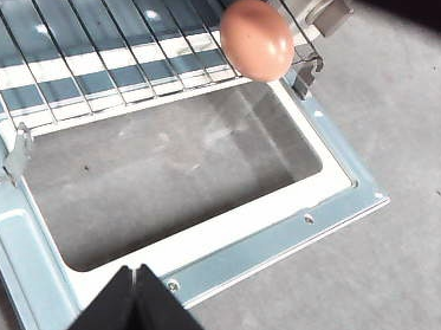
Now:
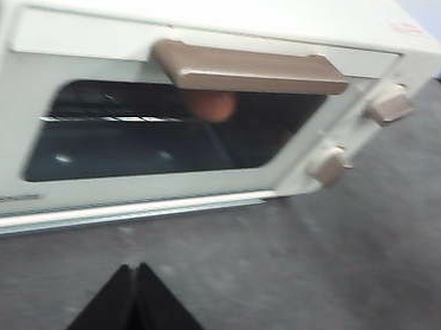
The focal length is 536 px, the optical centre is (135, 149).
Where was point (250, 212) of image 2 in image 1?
hidden
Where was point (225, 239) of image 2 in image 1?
[219, 101]
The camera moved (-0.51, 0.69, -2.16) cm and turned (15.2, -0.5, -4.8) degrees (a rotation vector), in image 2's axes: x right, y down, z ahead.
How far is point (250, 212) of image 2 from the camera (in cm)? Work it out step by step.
Match in image 1: hidden, so can't triangulate
Depth by eye ≈ 51.9 cm
